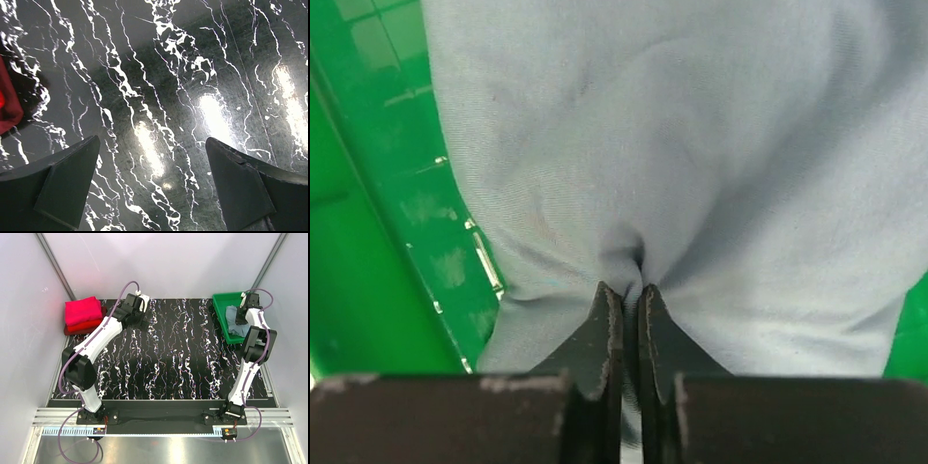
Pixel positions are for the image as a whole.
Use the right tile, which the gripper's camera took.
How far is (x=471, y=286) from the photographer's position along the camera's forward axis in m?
0.19

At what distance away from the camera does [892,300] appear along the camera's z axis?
167mm

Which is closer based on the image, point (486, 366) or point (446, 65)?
point (446, 65)

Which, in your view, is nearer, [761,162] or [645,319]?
[645,319]

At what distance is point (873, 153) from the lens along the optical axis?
5.66 inches

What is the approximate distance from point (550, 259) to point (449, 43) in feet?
0.26

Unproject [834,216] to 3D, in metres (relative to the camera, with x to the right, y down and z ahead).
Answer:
(0.072, -0.005, 0.148)

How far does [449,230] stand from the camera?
184 millimetres

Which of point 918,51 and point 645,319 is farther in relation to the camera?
point 918,51

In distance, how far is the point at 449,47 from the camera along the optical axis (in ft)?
0.49

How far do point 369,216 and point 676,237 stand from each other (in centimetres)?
11.6

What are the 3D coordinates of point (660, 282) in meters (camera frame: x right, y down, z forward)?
(0.014, 0.017, 0.152)

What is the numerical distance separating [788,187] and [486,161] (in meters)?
0.10

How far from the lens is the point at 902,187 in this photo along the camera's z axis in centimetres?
14.6

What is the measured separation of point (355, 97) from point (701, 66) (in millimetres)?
128

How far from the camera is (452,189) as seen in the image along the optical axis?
0.592ft

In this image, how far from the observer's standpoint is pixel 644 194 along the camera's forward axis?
152 mm

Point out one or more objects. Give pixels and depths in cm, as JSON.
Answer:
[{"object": "grey-blue t-shirt", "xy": [724, 125], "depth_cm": 15.2}]
